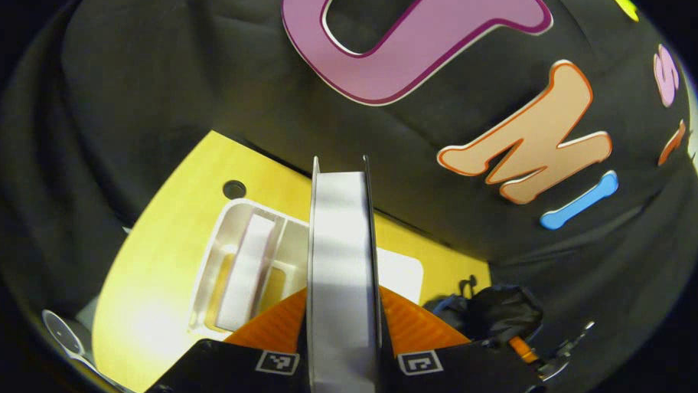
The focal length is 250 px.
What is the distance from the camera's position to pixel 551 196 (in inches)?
17.53

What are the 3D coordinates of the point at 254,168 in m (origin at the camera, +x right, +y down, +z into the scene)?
(-0.237, -0.079, 0.578)

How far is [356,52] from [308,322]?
0.337m

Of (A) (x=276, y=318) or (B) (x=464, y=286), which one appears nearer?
(A) (x=276, y=318)

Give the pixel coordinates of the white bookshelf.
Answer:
(217, 251)

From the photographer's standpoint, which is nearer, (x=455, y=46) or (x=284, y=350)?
(x=284, y=350)

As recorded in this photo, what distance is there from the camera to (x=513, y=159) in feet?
1.245

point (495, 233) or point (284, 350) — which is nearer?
point (284, 350)

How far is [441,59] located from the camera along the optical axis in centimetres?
20.1

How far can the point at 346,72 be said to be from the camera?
0.302 m

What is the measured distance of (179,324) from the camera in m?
0.310

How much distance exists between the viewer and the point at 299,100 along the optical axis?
1.261 feet

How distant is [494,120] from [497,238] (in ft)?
1.616

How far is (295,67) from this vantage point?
0.325 metres

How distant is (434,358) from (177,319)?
46.7 cm

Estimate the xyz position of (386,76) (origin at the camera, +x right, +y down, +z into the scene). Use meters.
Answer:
(0.047, -0.171, 0.272)

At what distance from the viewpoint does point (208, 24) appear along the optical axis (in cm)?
24.2

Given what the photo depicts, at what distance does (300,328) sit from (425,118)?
37.0 centimetres

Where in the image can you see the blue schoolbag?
(497, 309)

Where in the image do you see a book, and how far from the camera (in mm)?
[340, 228], 131 mm
